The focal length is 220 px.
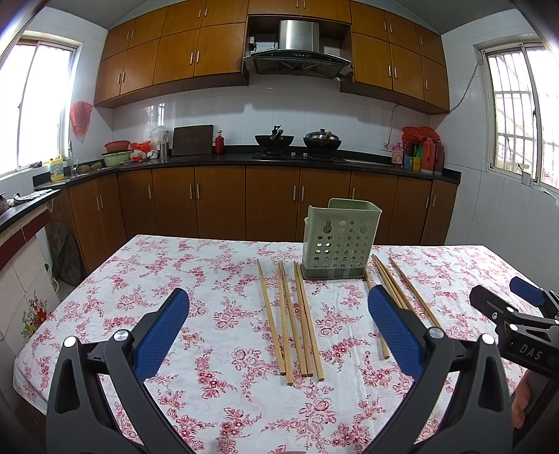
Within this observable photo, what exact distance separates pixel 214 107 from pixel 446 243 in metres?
2.607

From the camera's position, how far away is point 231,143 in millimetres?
1875

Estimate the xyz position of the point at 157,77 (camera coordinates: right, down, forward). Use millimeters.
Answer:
(-1044, -1282, 1290)

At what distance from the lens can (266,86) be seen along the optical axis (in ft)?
5.557

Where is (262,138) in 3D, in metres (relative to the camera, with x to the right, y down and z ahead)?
(-0.124, -0.670, 1.541)

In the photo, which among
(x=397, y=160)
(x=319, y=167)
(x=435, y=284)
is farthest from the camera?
(x=397, y=160)

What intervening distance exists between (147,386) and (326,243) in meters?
0.344

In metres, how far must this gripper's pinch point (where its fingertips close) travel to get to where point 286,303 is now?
0.214

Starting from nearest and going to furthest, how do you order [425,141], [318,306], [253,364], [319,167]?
[253,364] < [318,306] < [319,167] < [425,141]

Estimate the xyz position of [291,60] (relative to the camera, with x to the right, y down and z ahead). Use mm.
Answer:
(95, -1283, 1302)

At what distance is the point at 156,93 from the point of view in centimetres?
156.5

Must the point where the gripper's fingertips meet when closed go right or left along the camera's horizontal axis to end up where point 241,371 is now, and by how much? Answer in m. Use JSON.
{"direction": "left", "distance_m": 0.043}

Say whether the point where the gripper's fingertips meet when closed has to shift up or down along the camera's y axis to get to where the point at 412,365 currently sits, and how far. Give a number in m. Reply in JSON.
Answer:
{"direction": "down", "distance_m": 0.019}

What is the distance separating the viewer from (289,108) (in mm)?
1773

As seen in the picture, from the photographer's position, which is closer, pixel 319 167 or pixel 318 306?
pixel 318 306

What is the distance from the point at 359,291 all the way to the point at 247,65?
1.843m

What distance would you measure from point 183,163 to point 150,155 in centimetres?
72.5

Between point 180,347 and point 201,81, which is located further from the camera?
point 201,81

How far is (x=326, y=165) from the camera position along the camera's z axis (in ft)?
4.696

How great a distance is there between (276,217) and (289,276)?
117.3 cm

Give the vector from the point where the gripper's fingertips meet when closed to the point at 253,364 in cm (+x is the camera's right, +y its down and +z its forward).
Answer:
(-3.0, 12.7, 8.6)

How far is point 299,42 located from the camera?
1.286 m

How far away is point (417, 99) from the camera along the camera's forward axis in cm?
141.6

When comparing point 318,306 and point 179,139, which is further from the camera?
point 179,139

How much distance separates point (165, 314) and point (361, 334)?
10.56 inches

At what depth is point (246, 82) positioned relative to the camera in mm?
1607

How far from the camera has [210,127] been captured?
5.852ft
